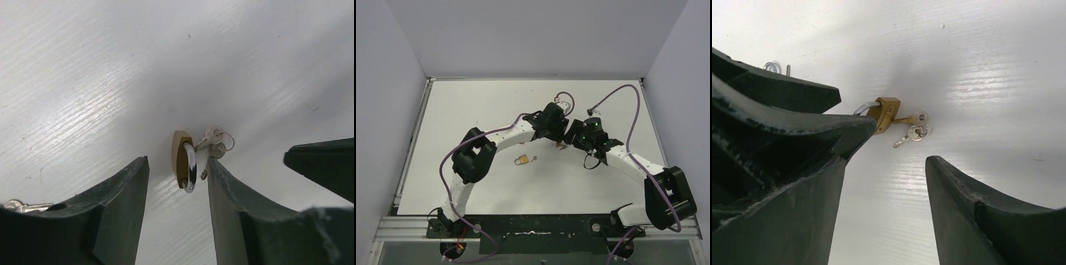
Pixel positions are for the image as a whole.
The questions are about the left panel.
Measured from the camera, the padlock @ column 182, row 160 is 15.6 cm away.
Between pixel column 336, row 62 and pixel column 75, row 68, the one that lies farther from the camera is pixel column 336, row 62.
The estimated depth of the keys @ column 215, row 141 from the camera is 18.9 cm.
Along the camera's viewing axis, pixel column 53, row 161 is 17.6 cm out.
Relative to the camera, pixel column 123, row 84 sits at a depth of 17.4 cm.
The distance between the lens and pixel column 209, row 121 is 18.7 cm.
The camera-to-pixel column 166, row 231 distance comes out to 19.8 cm.
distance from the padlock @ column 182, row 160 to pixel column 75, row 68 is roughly 9.7 cm
